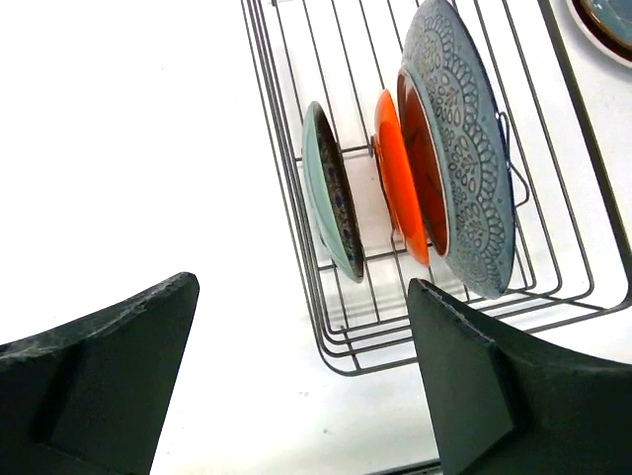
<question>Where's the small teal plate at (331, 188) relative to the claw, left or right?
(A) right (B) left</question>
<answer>(A) right</answer>
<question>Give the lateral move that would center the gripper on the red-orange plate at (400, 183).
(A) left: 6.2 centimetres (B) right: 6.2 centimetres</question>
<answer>(B) right: 6.2 centimetres</answer>
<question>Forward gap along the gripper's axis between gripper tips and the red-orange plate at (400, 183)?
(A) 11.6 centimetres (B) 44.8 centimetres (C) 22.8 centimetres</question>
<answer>(A) 11.6 centimetres</answer>
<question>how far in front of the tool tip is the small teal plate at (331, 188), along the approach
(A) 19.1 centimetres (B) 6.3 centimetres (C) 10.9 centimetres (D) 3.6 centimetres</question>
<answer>(C) 10.9 centimetres</answer>
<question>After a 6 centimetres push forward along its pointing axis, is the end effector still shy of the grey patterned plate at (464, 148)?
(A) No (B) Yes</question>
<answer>(B) Yes</answer>
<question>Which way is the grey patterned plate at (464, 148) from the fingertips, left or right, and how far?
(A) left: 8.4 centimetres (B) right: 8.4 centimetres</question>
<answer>(B) right: 8.4 centimetres</answer>
